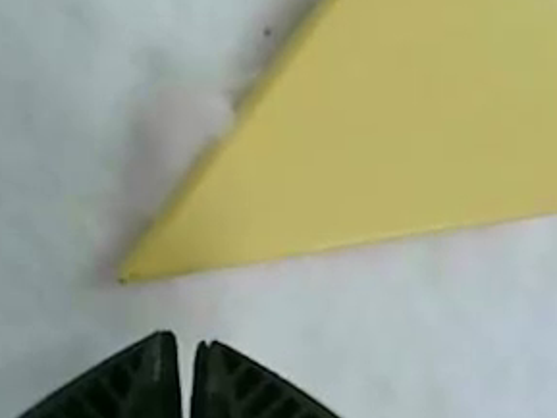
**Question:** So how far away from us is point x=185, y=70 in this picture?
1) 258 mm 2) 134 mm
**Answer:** 2

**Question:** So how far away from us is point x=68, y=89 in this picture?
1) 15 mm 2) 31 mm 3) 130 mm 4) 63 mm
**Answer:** 3

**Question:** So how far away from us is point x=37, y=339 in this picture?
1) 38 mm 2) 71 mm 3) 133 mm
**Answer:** 3

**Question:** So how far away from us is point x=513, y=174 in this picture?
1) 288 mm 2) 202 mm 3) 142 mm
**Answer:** 3

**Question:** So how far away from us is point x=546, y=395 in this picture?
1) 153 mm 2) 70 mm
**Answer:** 1

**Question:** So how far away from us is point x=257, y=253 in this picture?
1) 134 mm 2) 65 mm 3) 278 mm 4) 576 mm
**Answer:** 1

